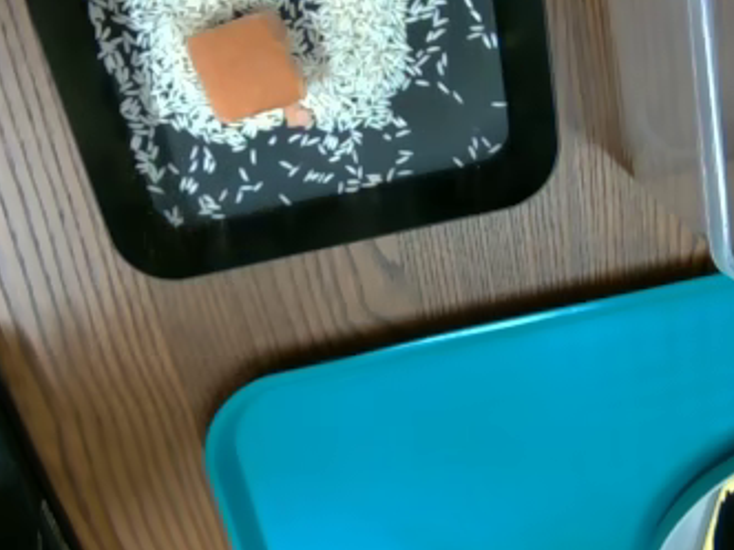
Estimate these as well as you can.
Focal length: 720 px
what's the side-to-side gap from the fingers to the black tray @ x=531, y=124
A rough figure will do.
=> 7 centimeters right, roughly.
